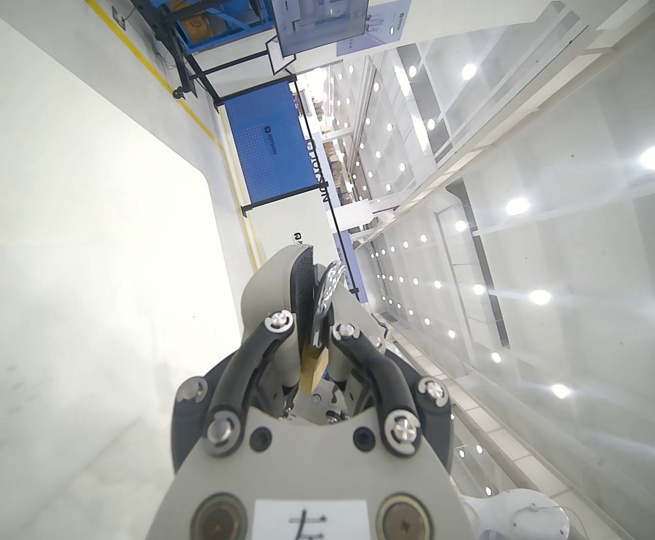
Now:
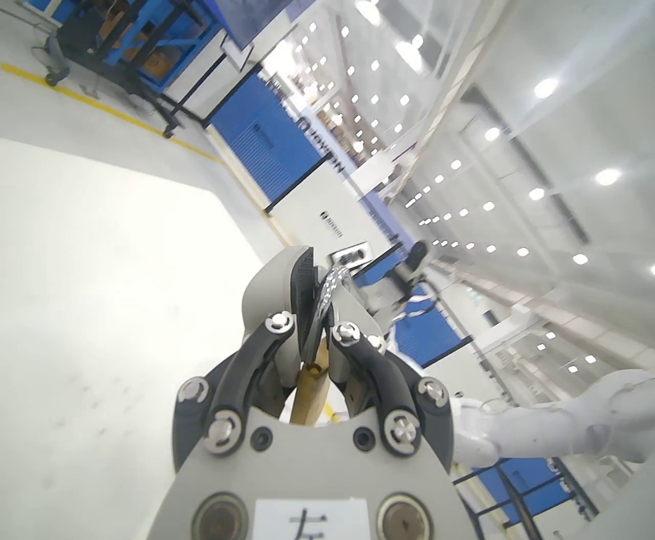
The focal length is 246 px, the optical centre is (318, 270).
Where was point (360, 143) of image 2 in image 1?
[351, 185]
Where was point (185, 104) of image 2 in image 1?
[208, 75]
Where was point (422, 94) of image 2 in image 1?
[418, 168]
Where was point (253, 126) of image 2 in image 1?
[264, 126]
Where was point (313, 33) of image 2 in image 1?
[349, 74]
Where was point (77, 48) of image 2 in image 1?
out of view
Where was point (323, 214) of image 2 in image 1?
[297, 234]
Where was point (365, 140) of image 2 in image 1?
[356, 184]
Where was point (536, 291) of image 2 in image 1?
[452, 372]
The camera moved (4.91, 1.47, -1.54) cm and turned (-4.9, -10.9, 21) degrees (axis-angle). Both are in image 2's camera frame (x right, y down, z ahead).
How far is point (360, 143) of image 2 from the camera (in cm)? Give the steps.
Same point in image 1: (351, 185)
Lens distortion: small
Without the rotation = (351, 185) rotated by (4.9, 10.9, -21) degrees = (362, 142)
Disparity in x = 362 - 360 = 2 px, too small to triangulate
Estimated depth: about 640.6 cm
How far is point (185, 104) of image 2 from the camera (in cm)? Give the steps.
Same point in image 1: (208, 75)
Lens distortion: too large to triangulate
Estimated depth: about 300.2 cm
